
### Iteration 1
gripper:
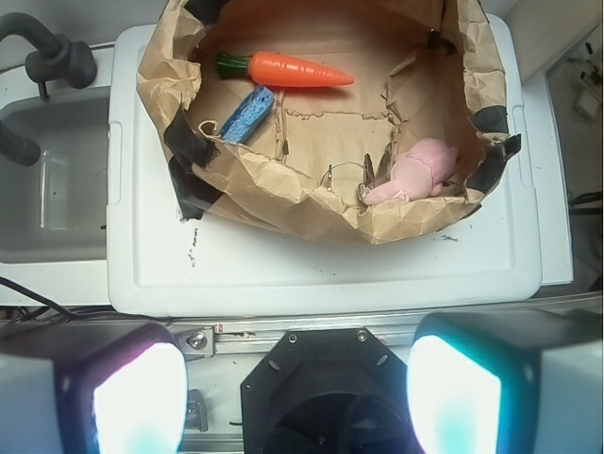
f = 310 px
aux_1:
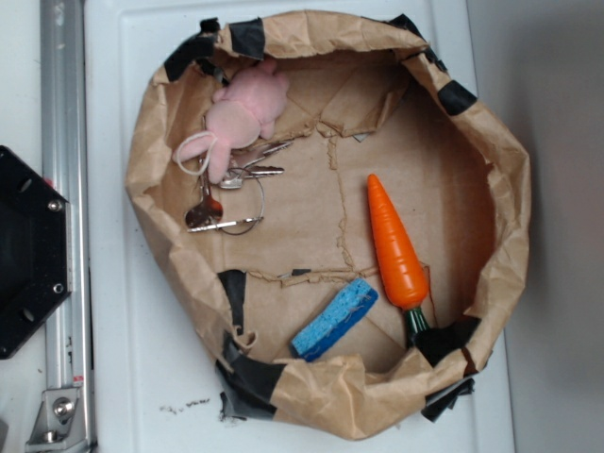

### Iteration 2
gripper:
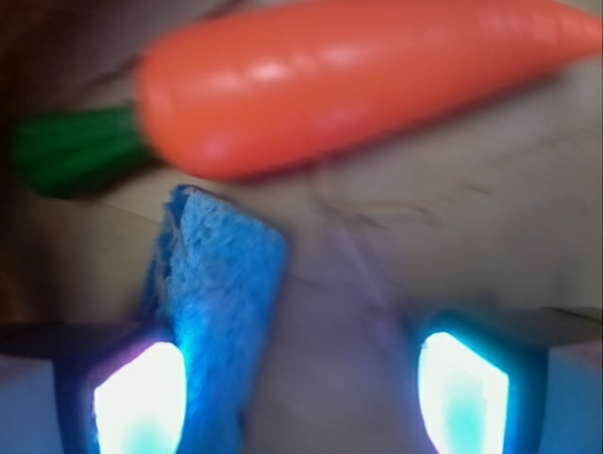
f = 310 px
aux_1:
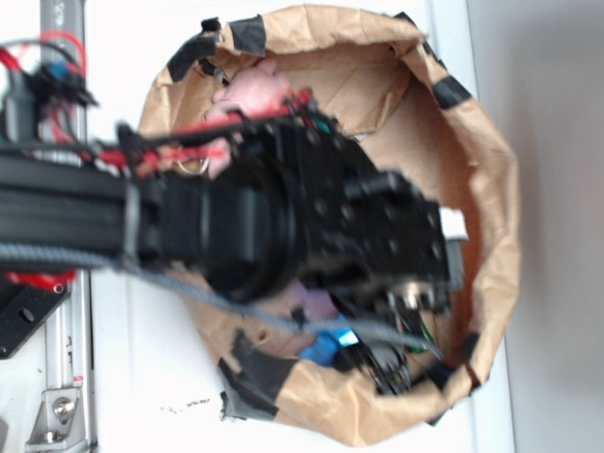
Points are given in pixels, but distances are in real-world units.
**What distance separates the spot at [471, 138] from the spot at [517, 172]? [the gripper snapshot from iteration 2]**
15 mm

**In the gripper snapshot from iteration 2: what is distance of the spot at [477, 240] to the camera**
76 mm

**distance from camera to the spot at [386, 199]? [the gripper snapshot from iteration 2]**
77 mm

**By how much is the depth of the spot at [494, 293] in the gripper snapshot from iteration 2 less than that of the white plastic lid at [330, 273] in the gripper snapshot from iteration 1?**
202 mm

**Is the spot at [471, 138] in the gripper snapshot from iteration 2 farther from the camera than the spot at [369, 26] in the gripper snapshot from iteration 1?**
nope

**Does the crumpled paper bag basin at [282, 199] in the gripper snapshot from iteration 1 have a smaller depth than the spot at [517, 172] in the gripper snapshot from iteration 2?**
nope

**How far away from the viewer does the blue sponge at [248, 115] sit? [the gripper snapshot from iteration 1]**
276 mm

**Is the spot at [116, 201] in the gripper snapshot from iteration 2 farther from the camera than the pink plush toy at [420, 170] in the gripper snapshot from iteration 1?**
nope

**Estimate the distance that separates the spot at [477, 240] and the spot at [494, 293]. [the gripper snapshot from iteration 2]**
15 mm

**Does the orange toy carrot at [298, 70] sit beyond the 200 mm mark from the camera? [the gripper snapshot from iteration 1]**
yep

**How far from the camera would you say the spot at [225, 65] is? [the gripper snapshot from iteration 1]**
287 mm

